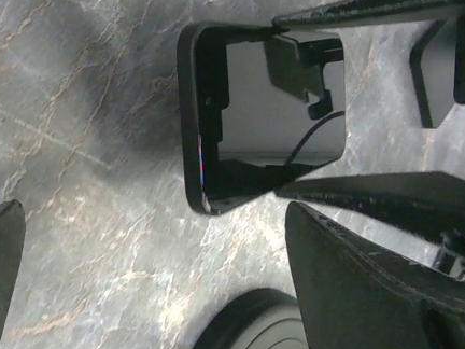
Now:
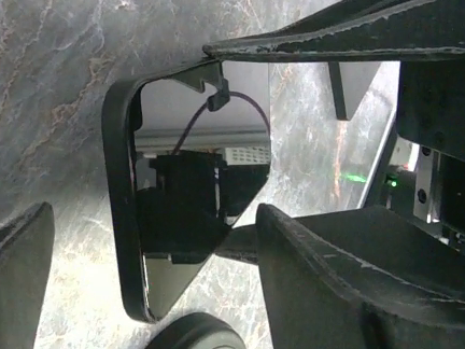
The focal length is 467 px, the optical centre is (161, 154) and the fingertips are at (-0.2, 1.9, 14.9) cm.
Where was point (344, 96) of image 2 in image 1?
[429, 103]
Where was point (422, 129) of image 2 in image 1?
out of view
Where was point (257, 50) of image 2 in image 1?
[311, 15]
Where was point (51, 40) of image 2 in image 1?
[152, 25]
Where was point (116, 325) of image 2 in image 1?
[198, 279]
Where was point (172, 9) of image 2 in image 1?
[253, 7]
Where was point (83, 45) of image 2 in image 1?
[177, 31]
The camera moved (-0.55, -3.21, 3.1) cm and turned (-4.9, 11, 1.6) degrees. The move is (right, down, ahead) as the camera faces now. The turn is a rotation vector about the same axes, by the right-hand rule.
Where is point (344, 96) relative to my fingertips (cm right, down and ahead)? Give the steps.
In image 1: (429, 103)
Lens distortion: small
Corrected for the turn = (429, 103) rotated by (4.9, -11, -1.6) degrees = (321, 62)
Disparity in y = 62 - 96 = -34 px
Pixels from centre = 62 - 154 = -92 px
Depth = (focal length · move down - pixels from centre · move ahead) / disparity = (467 · (-3.21) - (-92) · 3.1) / (-34) = (-1499.07 - (-285.2)) / (-34) = -1213.87 / (-34) = 35.7 cm
Right of the camera = (x - centre x) · depth / focal length = (344 - 161) · 35.7 / 467 = 14.0 cm
Down from the camera = (y - centre y) · depth / focal length = (96 - 154) · 35.7 / 467 = -4.4 cm
From the fingertips = (right, down, depth) - fingertips = (14.0, -4.4, 35.7) - (-0.2, 1.9, 14.9) = (14.2, -6.3, 20.8) cm
Between the fingers? no
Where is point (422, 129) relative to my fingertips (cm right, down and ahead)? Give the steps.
In image 1: out of view, so can't triangulate
Depth by eye ≈ 17.4 cm
Right of the camera = (x - centre x) · depth / focal length = (422 - 161) · 17.4 / 467 = 9.7 cm
Down from the camera = (y - centre y) · depth / focal length = (129 - 154) · 17.4 / 467 = -0.9 cm
From the fingertips = (right, down, depth) - fingertips = (9.7, -0.9, 17.4) - (-0.2, 1.9, 14.9) = (9.9, -2.8, 2.5) cm
Between the fingers? no
